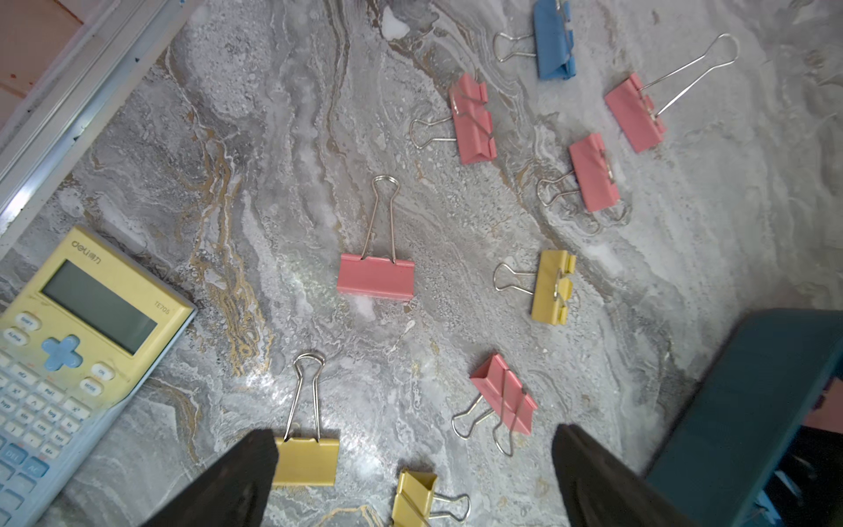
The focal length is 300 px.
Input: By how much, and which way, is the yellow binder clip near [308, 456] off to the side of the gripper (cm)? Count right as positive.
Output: -6.9
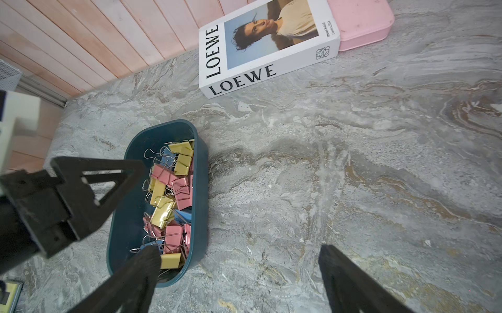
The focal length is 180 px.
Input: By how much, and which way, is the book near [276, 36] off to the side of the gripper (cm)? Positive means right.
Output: 6.6
